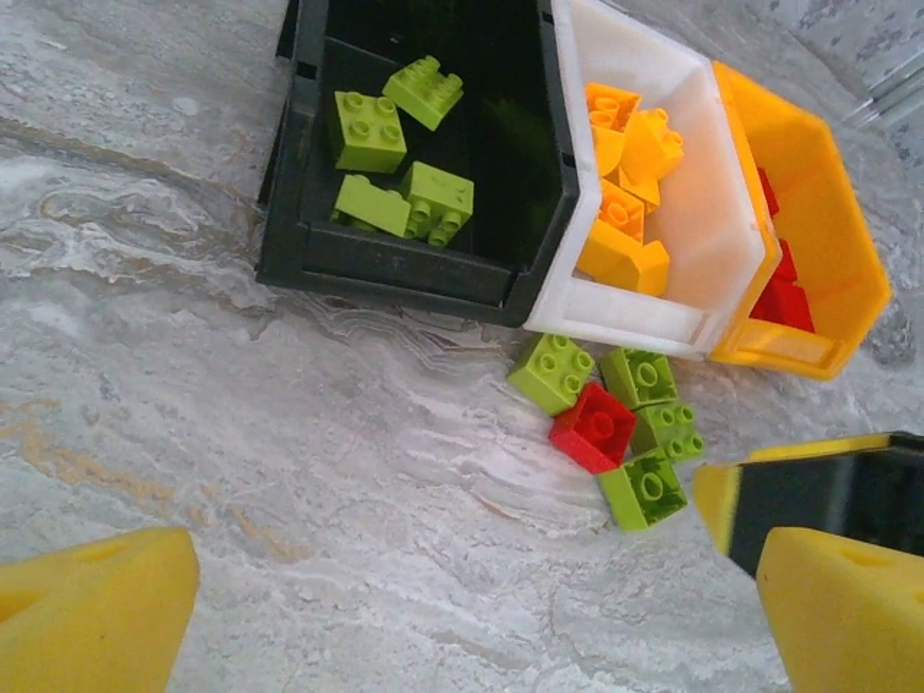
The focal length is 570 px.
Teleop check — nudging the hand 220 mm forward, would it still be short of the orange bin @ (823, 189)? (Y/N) Y
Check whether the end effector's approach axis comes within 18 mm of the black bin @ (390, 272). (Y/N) N
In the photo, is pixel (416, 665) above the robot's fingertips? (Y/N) N
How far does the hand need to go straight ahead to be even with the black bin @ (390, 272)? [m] 0.154 m
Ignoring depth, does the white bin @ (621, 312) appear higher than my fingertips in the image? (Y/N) Y
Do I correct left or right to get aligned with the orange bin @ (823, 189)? Right
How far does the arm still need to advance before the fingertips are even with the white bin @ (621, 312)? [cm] 19.5 cm
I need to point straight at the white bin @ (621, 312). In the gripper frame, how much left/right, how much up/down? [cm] Right by 7.3 cm, then down by 3.5 cm
